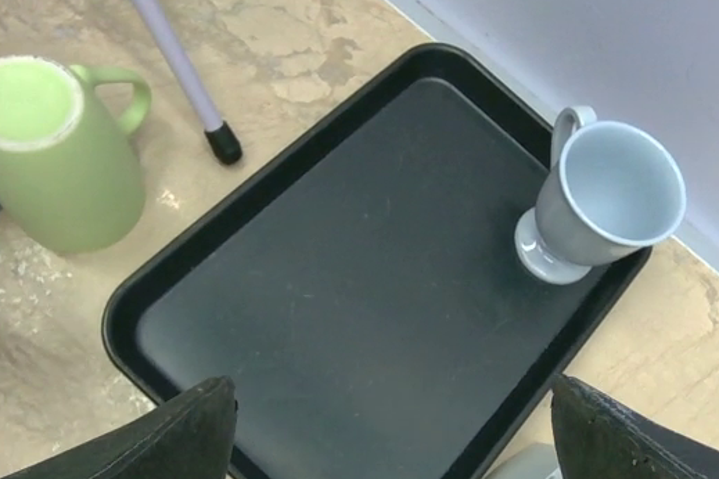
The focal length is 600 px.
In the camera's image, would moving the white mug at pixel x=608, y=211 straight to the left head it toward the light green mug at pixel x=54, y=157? Yes
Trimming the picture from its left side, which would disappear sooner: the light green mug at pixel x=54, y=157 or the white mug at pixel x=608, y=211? The light green mug
